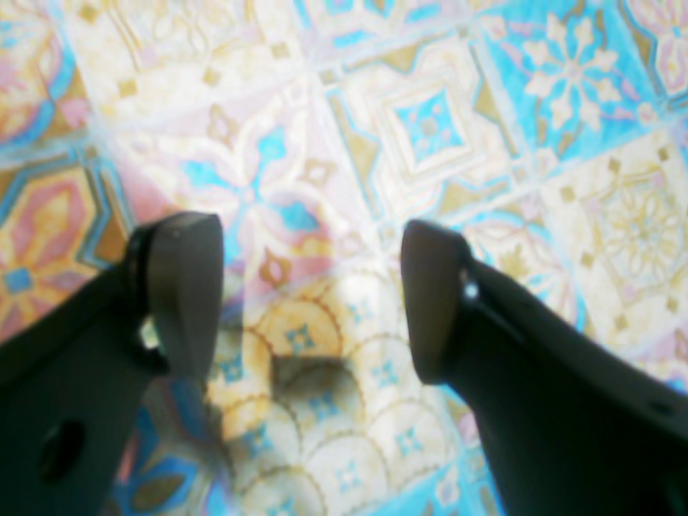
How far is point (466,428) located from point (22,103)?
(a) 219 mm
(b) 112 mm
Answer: (a)
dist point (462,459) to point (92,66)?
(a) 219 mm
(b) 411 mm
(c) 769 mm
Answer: (a)
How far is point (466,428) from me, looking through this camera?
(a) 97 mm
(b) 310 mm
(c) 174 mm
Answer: (c)
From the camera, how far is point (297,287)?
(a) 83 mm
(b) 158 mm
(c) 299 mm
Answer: (b)
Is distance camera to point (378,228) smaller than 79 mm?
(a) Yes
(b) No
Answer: (b)
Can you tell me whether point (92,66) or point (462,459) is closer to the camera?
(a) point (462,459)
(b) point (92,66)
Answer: (b)
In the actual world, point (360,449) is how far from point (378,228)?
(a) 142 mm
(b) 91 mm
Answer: (b)
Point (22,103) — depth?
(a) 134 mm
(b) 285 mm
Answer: (a)
